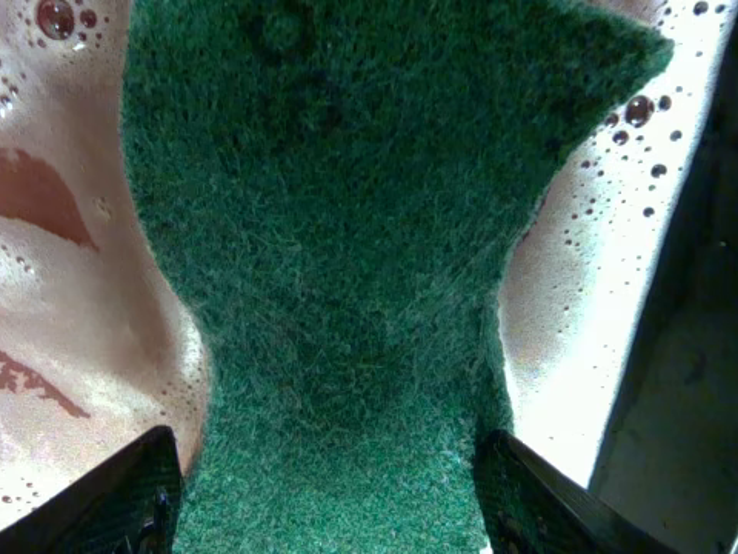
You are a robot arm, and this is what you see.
(1) depth of the green sponge @ column 342, row 263
[cm]
Solution: 8.1 cm.
(2) Now determine: point column 277, row 368 or point column 629, row 371, which is farther from the camera?
Solution: Point column 629, row 371.
(3) What's the distance from my viewpoint to point column 626, row 382 in cm?
Solution: 11.1 cm.
(4) As seen in the photo, which lies farther from the camera: point column 48, row 480 or point column 214, row 231?
Solution: Point column 48, row 480.
(5) nearer the camera? point column 531, row 56 or point column 663, row 436
Solution: Point column 531, row 56.
(6) Quick check: how far is the green sponge @ column 342, row 263 from point column 214, row 231 in cm?
Solution: 2.1 cm.
